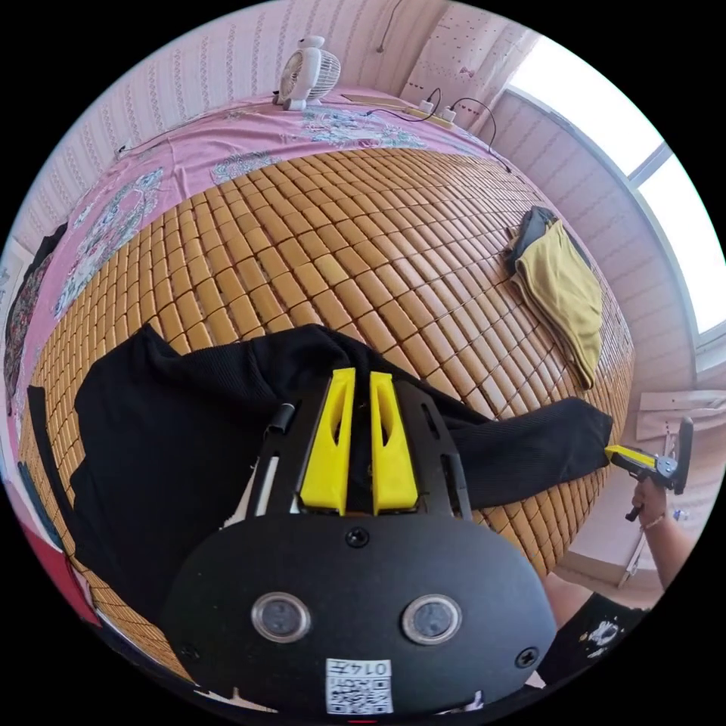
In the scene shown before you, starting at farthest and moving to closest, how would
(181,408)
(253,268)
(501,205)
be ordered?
(501,205) > (253,268) > (181,408)

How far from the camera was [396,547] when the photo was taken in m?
0.044

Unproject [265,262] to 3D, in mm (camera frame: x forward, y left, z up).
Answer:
(235, 127, 137)

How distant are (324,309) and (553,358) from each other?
1.290ft

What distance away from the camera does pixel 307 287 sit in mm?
236

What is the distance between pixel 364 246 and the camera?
0.266 meters

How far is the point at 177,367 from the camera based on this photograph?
0.546 feet

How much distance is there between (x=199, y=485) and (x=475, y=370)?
1.135 feet

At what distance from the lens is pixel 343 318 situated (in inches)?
9.27

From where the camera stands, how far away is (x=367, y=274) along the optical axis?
255 mm

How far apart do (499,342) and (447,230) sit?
0.215 meters

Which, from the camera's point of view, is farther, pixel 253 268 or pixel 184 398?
pixel 253 268

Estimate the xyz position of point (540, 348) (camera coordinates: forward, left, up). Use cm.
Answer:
(29.4, -30.2, 3.8)

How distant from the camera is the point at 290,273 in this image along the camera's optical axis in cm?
23.7

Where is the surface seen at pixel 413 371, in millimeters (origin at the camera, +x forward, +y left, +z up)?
(237, -54, -1)

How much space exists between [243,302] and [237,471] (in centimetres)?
18.2

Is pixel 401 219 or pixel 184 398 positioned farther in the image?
pixel 401 219

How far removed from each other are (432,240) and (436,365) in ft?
0.687

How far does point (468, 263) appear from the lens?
300 mm

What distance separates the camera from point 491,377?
0.258 m

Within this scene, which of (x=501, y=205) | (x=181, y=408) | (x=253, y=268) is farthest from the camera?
(x=501, y=205)

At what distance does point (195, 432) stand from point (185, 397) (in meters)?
0.038

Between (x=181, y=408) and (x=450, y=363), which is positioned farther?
(x=450, y=363)
